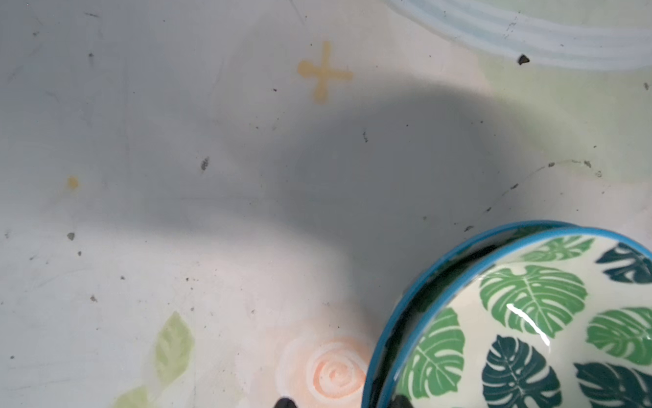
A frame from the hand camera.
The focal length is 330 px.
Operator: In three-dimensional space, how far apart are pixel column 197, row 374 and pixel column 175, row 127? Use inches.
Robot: Roughly 4.1 in.
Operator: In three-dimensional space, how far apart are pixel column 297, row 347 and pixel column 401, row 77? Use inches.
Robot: Roughly 5.0 in.
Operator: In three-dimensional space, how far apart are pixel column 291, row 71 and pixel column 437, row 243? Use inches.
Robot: Roughly 4.0 in.
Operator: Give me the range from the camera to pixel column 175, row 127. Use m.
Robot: That's 0.141 m.
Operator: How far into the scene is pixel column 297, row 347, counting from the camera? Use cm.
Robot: About 15.7 cm from the camera.
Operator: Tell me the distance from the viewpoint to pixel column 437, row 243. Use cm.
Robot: Looks like 15.9 cm.
